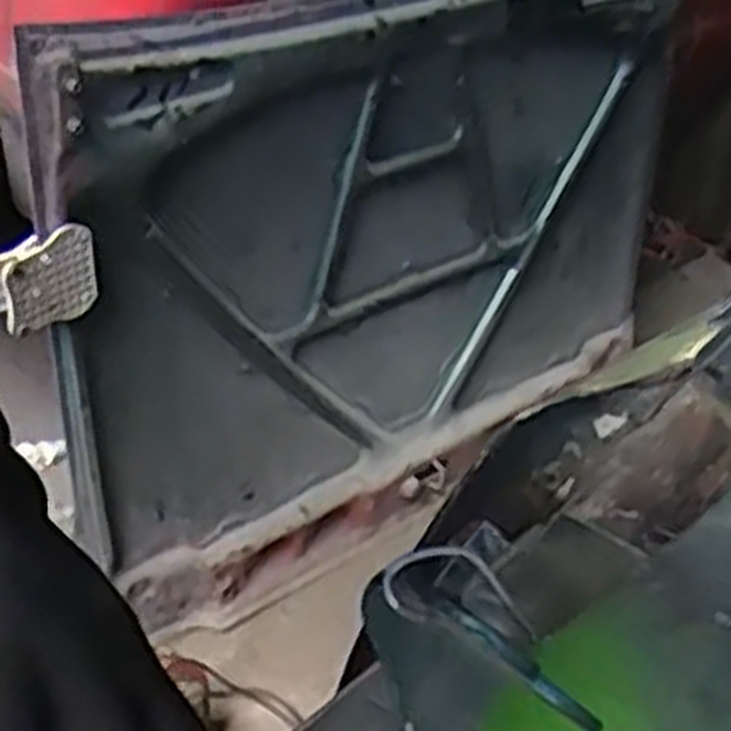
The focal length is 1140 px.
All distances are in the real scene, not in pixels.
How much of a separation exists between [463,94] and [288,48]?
12.09 inches

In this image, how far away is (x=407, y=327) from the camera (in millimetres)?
1793

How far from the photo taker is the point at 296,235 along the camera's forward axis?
60.57 inches

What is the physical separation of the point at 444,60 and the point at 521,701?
1.336m

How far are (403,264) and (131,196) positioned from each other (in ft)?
1.653

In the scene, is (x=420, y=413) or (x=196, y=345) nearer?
(x=196, y=345)

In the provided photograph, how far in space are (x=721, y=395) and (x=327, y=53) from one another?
1081 millimetres

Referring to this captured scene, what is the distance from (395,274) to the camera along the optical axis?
1.701 m

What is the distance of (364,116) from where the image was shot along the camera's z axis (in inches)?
60.26

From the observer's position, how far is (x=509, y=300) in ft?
6.392

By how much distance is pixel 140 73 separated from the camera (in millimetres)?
1240

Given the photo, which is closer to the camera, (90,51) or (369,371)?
(90,51)

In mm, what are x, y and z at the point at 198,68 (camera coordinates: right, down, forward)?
(-192, -340, 1296)

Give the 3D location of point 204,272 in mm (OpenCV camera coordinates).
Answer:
(-208, -120, 1465)

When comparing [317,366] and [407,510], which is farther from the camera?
[407,510]

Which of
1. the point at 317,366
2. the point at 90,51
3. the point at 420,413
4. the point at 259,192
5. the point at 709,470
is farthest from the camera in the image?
the point at 420,413

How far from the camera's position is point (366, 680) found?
35.1 centimetres

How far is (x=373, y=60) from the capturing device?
1.491 metres

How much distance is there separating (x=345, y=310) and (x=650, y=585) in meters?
1.328

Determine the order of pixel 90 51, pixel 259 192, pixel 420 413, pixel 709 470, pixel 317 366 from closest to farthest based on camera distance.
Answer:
pixel 709 470 → pixel 90 51 → pixel 259 192 → pixel 317 366 → pixel 420 413

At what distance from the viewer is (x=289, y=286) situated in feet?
5.155

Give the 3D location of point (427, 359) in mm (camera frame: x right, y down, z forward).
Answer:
(98, -10, 1855)

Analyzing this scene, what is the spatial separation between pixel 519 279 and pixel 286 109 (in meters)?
0.649
